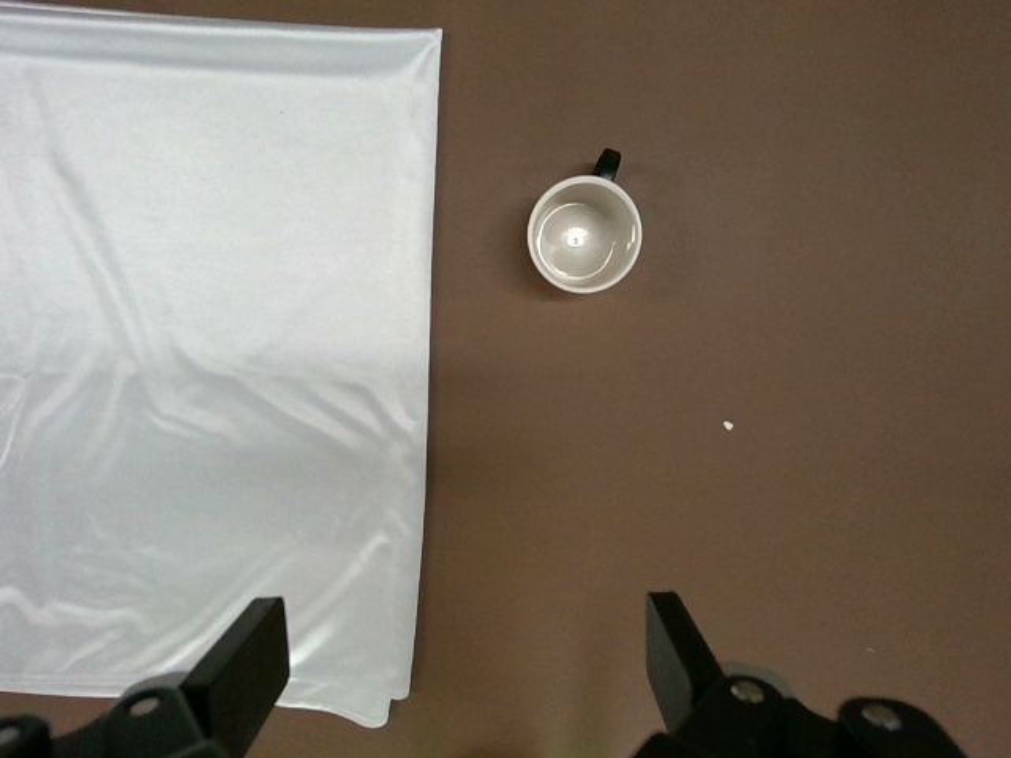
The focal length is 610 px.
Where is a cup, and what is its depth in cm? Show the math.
Location: (585, 229)
Edges: (567, 179), (602, 289)
Span in pixels = √((602 − 567)² + (289 − 179)²) = 115 px
Physical span ≈ 10.3 cm
Distance = focal length × physical span ÷ span in pixels = 610 × 10.3 ÷ 115 = 54.6 cm
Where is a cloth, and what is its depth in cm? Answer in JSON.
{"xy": [218, 182], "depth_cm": 58.2}
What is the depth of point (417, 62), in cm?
56.0
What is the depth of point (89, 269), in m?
0.597
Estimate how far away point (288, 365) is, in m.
0.609
